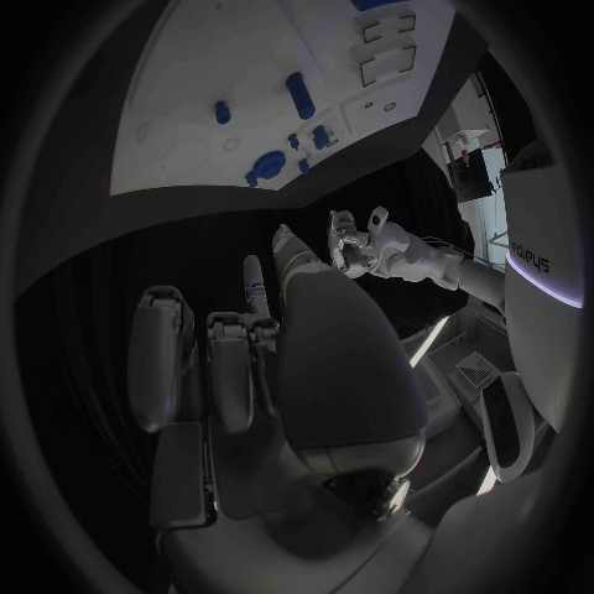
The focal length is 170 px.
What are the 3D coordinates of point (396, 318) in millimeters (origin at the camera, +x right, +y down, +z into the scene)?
(806, 135, 1141)

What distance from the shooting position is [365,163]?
0.487 metres

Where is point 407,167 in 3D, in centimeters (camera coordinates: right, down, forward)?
(86.6, -78.0, 93.0)

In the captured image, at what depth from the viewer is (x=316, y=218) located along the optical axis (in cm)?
100.8

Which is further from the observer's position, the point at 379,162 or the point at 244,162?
the point at 379,162

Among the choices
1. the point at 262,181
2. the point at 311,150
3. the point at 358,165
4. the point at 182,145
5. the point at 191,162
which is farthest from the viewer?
the point at 358,165

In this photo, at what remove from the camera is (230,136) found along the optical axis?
0.551 ft

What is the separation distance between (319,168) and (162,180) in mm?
388

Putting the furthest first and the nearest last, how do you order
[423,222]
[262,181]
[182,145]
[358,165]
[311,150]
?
[423,222] > [358,165] > [262,181] > [311,150] > [182,145]

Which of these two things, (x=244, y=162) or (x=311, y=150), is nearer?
(x=244, y=162)

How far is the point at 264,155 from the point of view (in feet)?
0.811

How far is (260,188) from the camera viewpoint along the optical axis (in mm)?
385

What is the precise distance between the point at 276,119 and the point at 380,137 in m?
0.304

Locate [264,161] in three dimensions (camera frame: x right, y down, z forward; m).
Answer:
(-0.049, -0.188, 0.250)

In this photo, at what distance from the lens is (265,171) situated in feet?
0.893

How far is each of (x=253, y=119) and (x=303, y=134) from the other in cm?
11.8

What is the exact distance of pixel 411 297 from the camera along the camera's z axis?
3.557 ft

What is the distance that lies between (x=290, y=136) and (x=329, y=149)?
13.6cm

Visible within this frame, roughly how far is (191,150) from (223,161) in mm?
64

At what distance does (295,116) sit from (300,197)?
0.475 m

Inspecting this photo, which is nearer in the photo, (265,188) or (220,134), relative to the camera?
(220,134)

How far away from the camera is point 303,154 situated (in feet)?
0.972

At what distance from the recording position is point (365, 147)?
1.154ft
